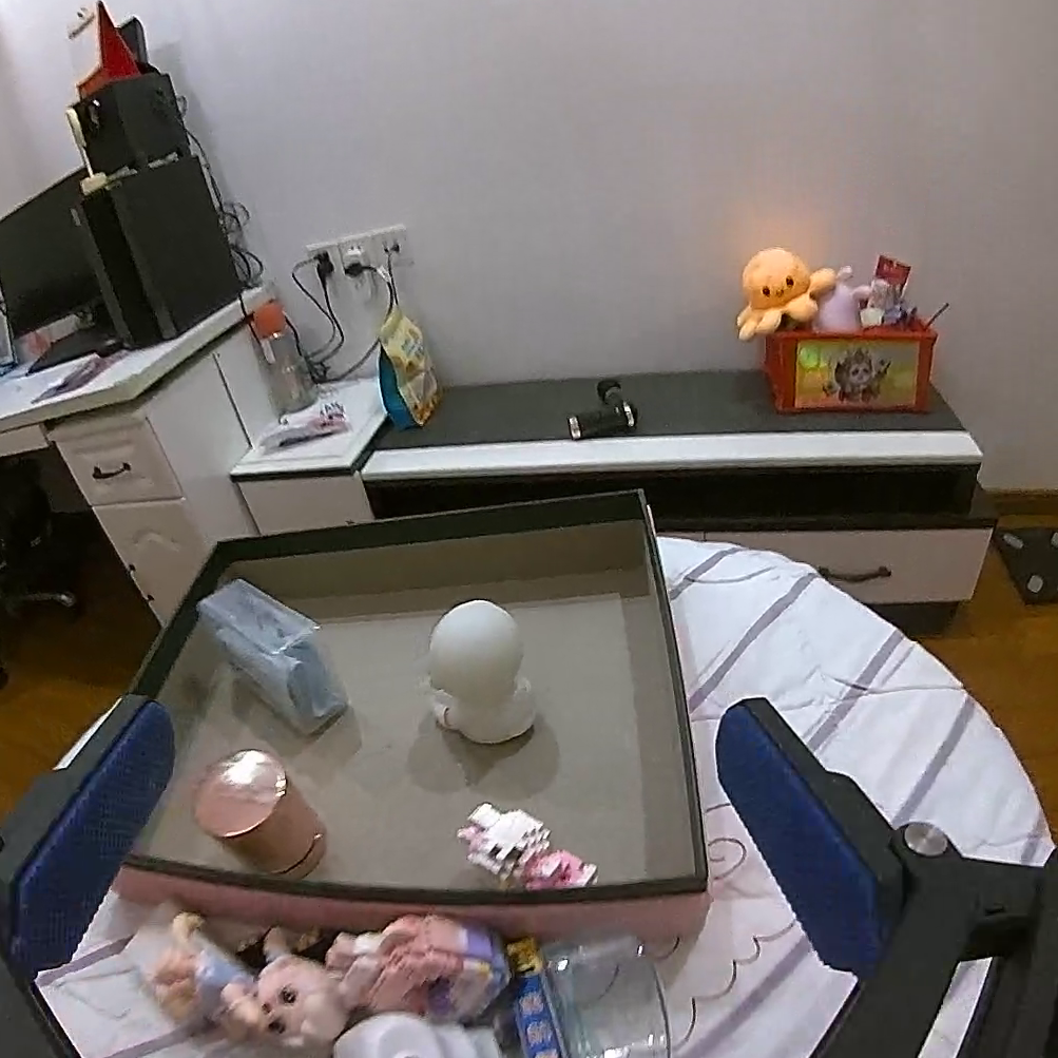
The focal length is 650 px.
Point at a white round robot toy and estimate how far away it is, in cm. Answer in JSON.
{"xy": [481, 668], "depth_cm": 28.2}
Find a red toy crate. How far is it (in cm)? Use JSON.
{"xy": [850, 367], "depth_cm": 98.0}
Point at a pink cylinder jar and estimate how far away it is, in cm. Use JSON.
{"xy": [254, 815], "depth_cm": 24.0}
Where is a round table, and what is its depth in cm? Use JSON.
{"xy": [877, 726], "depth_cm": 24.8}
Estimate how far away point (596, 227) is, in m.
1.19
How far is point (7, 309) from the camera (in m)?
1.51
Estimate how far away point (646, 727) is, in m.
0.29
